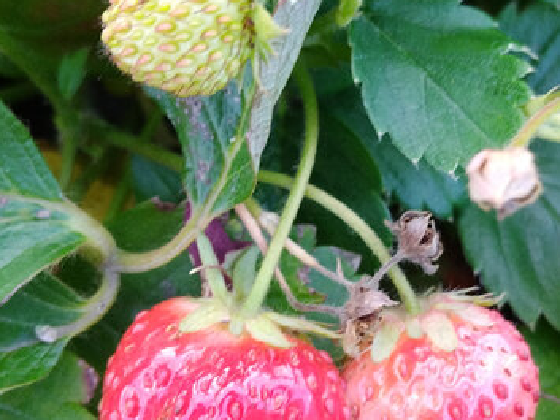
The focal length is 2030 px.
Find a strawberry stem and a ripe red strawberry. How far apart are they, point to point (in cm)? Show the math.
Strawberry stem: at (291, 198), depth ≈ 22.1 cm
Ripe red strawberry: at (211, 411), depth ≈ 21.5 cm
Gap across the image ≈ 2.4 cm
Depth gap = 22.1 − 21.5 = 0.6 cm
Straight-line distance = √(gap across the image² + depth gap²) = √(2.4² + 0.6²) = 2.5 cm
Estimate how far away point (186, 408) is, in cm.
21.6
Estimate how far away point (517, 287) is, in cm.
25.9
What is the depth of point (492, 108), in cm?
22.7
